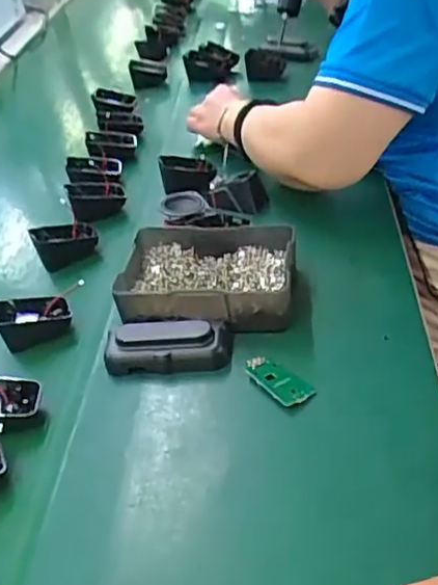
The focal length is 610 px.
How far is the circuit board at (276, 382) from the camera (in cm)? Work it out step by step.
Endpoints: (247, 360), (306, 402)
Actual size ≈ 5.9 cm
Size in the image = √((306 − 247)² + (402 − 360)²) = 72 px
Depth = focal length × actual size ÷ size in the image = 610 × 5.9 ÷ 72 = 50.0 cm
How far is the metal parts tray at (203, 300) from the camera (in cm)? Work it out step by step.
Endpoints: (116, 278), (296, 278)
Actual size ≈ 17.2 cm
Size in the image = 296 − 116 = 180 px
Depth = focal length × actual size ÷ size in the image = 610 × 17.2 ÷ 180 = 58.3 cm
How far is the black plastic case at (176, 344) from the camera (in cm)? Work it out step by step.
Endpoints: (104, 350), (232, 344)
Actual size ≈ 11.0 cm
Size in the image = √((232 − 104)² + (350 − 344)²) = 128 px
Depth = focal length × actual size ÷ size in the image = 610 × 11.0 ÷ 128 = 52.4 cm
